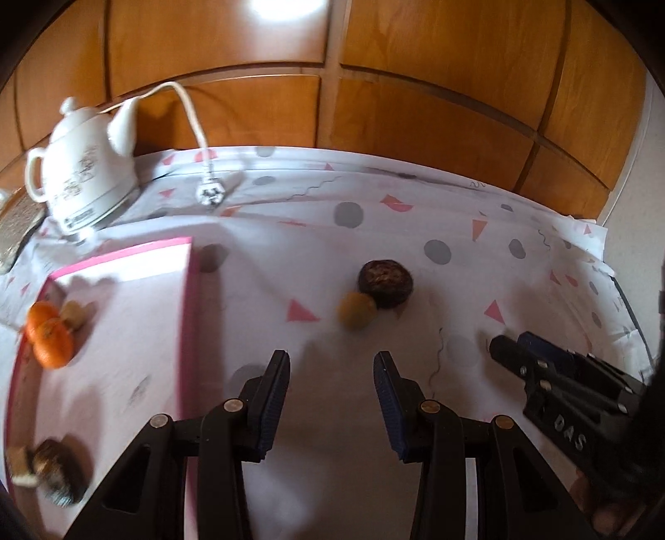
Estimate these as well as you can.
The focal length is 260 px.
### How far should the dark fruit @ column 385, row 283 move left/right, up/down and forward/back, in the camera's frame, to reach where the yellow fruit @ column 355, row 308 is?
Left: 2.4 cm; down: 1.7 cm; back: 1.8 cm

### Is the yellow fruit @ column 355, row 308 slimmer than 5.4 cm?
Yes

